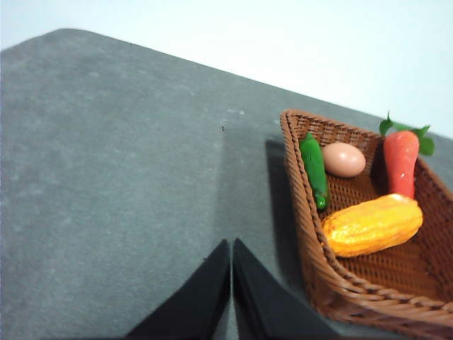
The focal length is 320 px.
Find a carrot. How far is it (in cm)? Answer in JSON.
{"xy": [400, 163], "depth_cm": 39.8}
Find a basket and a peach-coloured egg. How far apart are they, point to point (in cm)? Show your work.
Basket: at (306, 212), depth ≈ 25.3 cm
Peach-coloured egg: at (343, 160), depth ≈ 40.9 cm
Difference across the image ≈ 9.5 cm
Depth difference = 40.9 - 25.3 = 15.6 cm
Total distance = √(difference across the image² + depth difference²) = √(9.5² + 15.6²) = 18.3 cm
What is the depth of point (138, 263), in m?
0.249
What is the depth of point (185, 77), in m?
0.618
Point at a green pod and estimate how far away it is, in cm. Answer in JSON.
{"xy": [313, 168], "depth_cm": 37.0}
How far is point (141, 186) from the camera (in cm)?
32.4
